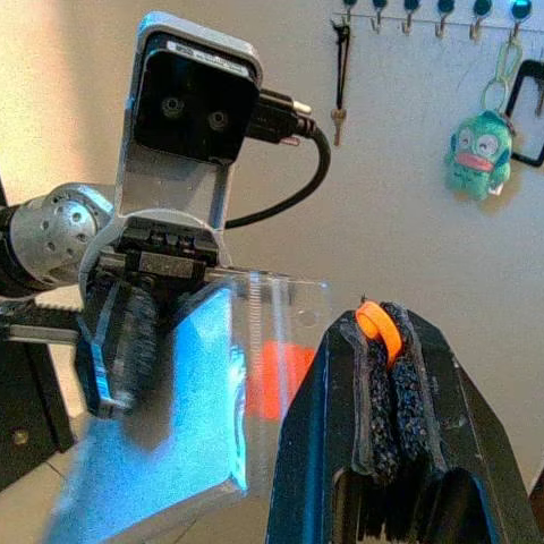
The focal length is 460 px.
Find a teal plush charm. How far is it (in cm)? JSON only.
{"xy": [479, 158], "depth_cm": 52.9}
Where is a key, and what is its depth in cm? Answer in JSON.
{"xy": [338, 113], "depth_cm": 61.7}
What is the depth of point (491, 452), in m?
0.07
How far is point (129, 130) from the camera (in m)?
0.17
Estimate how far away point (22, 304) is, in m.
0.15
